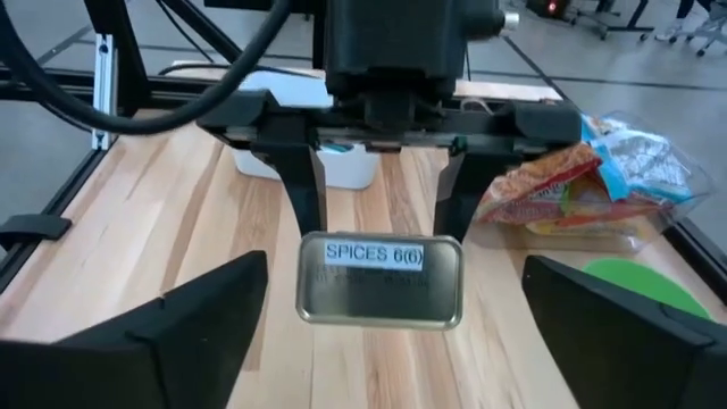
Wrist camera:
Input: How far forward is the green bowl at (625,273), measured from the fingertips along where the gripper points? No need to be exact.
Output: 23cm
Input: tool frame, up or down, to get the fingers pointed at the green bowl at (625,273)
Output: down
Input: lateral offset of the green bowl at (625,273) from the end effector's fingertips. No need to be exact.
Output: right: 25cm
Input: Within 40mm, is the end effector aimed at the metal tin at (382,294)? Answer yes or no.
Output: yes
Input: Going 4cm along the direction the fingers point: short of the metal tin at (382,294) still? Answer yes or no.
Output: no
